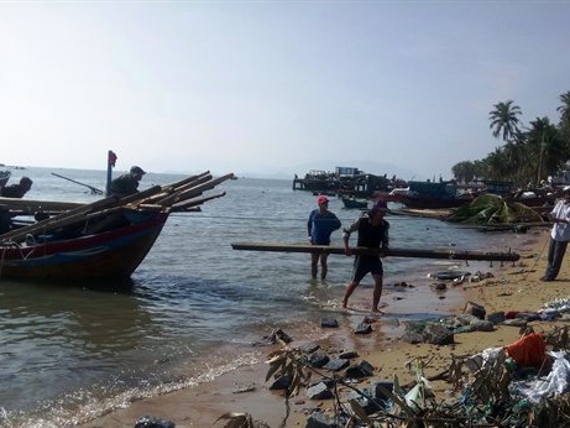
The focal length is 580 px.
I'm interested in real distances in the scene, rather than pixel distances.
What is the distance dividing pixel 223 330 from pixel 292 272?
575 cm

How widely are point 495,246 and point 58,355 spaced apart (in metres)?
17.2

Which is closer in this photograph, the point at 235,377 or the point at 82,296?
the point at 235,377

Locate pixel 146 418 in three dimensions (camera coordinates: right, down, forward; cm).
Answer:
(-119, 176, 505)

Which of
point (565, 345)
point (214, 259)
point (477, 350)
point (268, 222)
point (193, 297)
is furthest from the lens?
point (268, 222)

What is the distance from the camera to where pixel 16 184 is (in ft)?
48.4

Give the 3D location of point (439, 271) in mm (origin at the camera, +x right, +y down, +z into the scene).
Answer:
(4040, 1504, 14929)

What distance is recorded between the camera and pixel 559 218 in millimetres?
9843

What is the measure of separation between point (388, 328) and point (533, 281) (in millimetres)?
4532

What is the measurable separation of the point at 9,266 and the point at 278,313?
6480 millimetres

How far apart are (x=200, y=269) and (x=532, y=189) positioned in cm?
2881

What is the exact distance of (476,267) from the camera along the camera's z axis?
50.1 feet

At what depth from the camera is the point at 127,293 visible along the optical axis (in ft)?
38.8

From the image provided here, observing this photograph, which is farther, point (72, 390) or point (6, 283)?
point (6, 283)

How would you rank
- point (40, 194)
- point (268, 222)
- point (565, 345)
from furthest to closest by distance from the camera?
point (40, 194), point (268, 222), point (565, 345)

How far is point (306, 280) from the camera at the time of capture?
1333 centimetres

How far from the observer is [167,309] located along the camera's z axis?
1025 cm

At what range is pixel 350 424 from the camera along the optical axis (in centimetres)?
345

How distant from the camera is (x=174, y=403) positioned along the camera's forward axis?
5.75 meters

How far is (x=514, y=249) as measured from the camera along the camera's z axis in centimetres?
1956

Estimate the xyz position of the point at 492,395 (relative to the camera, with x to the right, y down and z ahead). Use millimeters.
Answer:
(1342, 1171, 3671)

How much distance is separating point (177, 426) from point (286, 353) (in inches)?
95.1

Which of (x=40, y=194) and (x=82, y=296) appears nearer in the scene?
(x=82, y=296)
